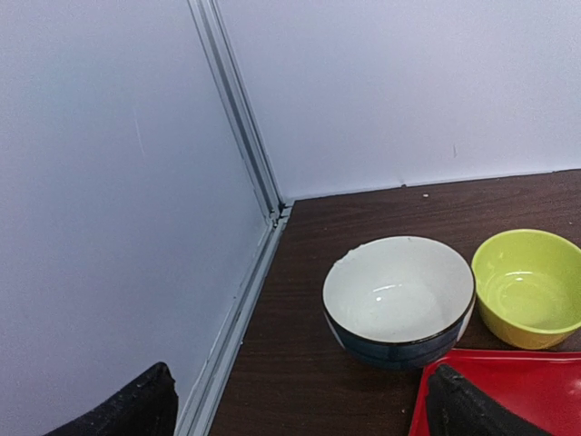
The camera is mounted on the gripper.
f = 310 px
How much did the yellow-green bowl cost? I can't tell the price of the yellow-green bowl from the photo.
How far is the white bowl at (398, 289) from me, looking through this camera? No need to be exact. Estimated at 0.25 m.
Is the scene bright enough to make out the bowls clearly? Yes, they're clearly visible.
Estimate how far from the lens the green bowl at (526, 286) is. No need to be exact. 0.23 m from the camera.
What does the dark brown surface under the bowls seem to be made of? It seems to be made of wood or a wood-look laminate.
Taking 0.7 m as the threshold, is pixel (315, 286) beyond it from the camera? No
